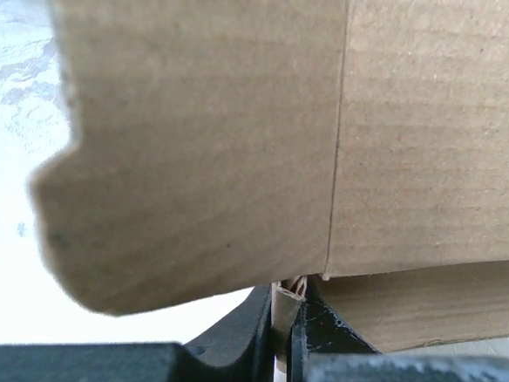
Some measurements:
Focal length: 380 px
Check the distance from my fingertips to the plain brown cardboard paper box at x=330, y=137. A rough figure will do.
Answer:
9 cm.
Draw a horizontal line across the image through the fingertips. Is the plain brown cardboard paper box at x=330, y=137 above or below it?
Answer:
Above.
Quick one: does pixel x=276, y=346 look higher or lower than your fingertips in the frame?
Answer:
Lower.
